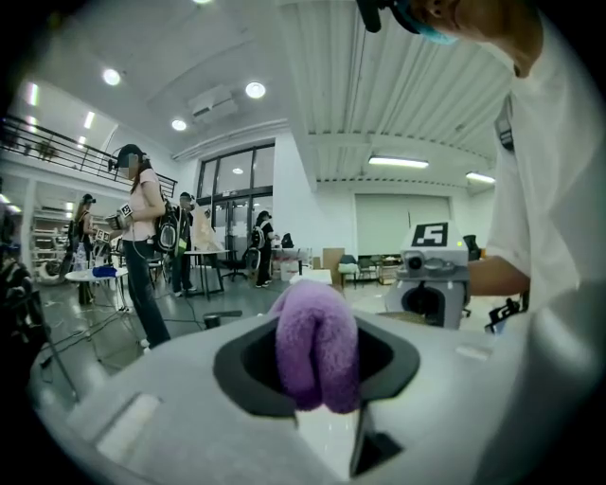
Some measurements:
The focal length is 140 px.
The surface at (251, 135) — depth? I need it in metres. 4.18
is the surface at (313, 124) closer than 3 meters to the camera Yes
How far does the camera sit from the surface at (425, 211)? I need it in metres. 3.86
